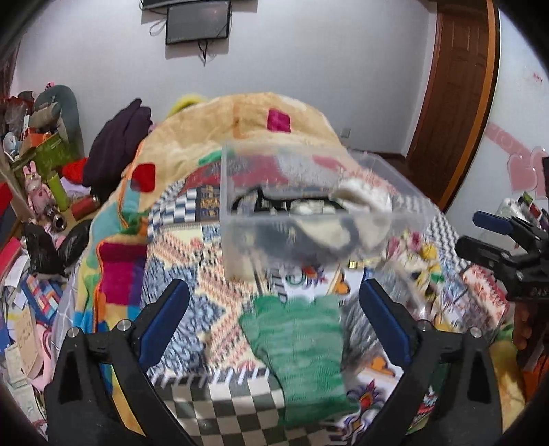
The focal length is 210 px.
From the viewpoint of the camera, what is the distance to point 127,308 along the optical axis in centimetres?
28.2

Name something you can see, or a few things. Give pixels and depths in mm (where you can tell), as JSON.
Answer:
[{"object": "patchwork bed", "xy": [178, 261], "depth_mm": 202}, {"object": "green glove", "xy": [302, 343], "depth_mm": 131}, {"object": "clear box", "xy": [308, 220]}]

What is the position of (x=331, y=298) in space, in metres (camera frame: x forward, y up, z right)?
(0.163, -0.064, 0.047)

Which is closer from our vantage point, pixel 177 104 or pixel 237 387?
pixel 237 387

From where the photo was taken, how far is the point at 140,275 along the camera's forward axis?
342mm

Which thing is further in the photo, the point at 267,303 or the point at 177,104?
the point at 177,104

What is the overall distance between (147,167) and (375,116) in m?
1.945

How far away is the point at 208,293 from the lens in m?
0.181

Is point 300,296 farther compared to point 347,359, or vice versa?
point 300,296

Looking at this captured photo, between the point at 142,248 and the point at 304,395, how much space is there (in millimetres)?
375

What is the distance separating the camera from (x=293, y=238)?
0.587ft

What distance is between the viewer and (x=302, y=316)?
0.490 ft

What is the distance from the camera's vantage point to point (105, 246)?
0.326 m

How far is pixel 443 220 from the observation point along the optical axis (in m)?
0.345

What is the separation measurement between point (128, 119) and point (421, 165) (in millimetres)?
2444

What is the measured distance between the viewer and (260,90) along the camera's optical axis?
1.296 meters

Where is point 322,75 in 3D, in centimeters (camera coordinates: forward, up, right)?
(130.3, 111.3, 36.6)

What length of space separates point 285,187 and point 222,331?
0.807 feet
